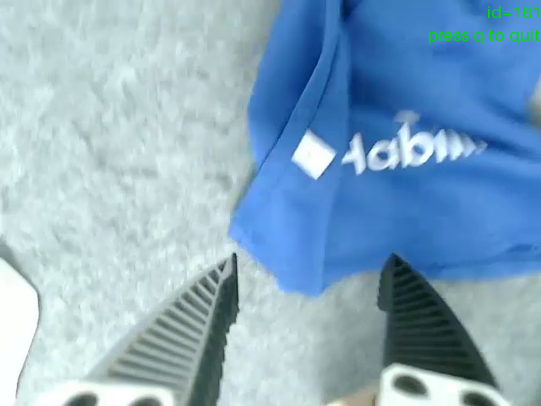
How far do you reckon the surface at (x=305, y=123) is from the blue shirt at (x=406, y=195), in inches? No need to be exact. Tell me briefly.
My estimate is 3 inches.
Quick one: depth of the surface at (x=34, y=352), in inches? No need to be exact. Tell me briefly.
It's 11 inches away.
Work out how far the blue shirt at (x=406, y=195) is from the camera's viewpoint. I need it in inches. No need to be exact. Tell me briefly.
9 inches from the camera.
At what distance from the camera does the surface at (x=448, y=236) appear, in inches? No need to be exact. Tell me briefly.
I'd estimate 9 inches.
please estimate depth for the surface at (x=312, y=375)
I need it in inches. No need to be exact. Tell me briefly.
Approximately 10 inches.
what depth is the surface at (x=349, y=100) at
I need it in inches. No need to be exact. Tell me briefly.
9 inches, roughly.
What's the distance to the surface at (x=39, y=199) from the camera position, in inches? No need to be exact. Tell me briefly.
Somewhere near 10 inches.
